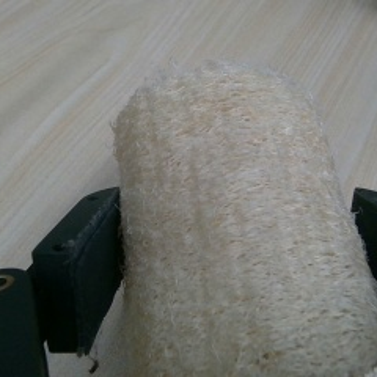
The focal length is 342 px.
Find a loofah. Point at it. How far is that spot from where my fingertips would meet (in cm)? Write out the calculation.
Where the fingertips would meet: at (236, 211), depth ≈ 11.4 cm
Loofah: at (231, 228), depth ≈ 5.8 cm
Ahead = object depth - fingertip depth = 5.8 - 11.4 = -5.6 cm
Right of the fingertips ≈ -0.5 cm
Down from the fingertips ≈ -0.1 cm
Straight-line distance = sqrt(ahead^2 + right^2 + down^2) = sqrt((-5.6)^2 + (-0.5)^2 + (-0.1)^2) = 5.6 cm
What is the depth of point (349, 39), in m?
0.185
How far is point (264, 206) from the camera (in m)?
0.060
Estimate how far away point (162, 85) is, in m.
0.073
